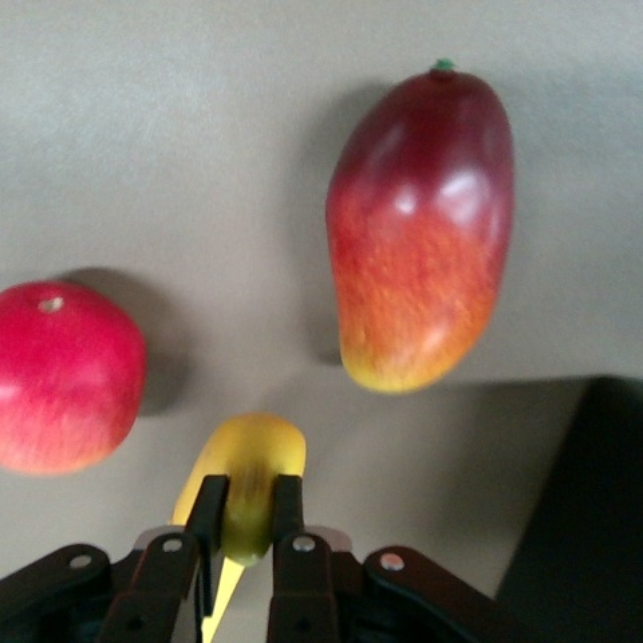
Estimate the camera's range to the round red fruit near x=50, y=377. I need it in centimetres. 18.7 centimetres
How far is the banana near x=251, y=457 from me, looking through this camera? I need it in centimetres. 16.9 centimetres
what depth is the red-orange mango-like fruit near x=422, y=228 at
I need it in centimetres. 17.1 centimetres
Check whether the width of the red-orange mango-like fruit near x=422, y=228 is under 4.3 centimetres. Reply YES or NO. NO
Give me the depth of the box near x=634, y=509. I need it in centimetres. 20.4 centimetres
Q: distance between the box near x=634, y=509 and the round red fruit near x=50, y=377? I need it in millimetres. 231 millimetres
